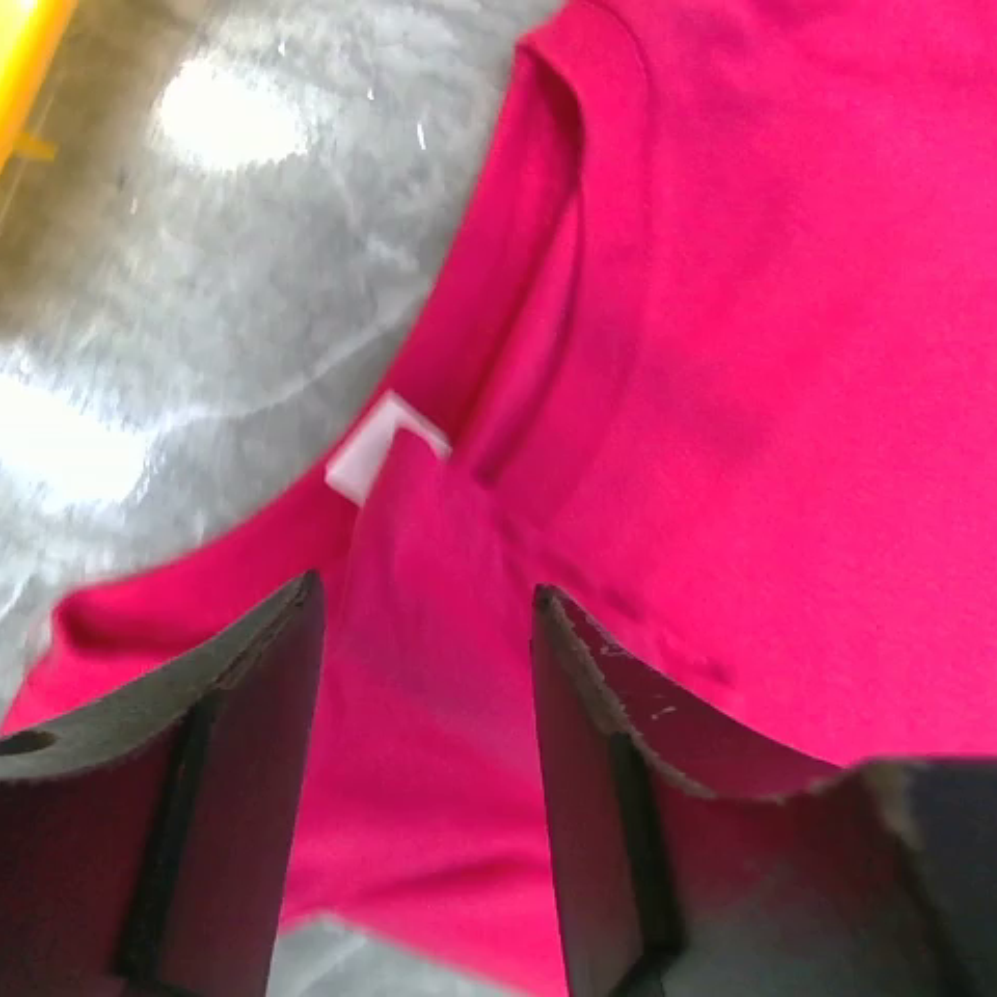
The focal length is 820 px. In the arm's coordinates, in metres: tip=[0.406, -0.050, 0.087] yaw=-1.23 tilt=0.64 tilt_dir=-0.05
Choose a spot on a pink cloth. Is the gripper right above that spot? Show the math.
Pink cloth: at (763, 352)
Going straight down, the gripper lands at: (376, 513)
Offset right in the picture ≈ 0.110 m
Offset up in the picture ≈ 0.035 m
Picture right, in the arm's axes = (cos(yaw), sin(yaw)) = (cos(-1.23), sin(-1.23)) = (0.334, -0.942)
Picture up, in the arm's axes = (-sin(yaw), cos(yaw)) = (0.942, 0.334)
Move = offset right × picture right + offset up × picture up = 0.110 × (0.334, -0.942) + 0.035 × (0.942, 0.334) = (0.070, -0.092) m
Goal = tip + move = (0.406, -0.050) + (0.070, -0.092) = (0.476, -0.142) m
Length of the move = √(0.070² + (-0.092)²) = 0.116 m
Lined up (within 0.02 m)? 0.116 ≥ 0.02, so no
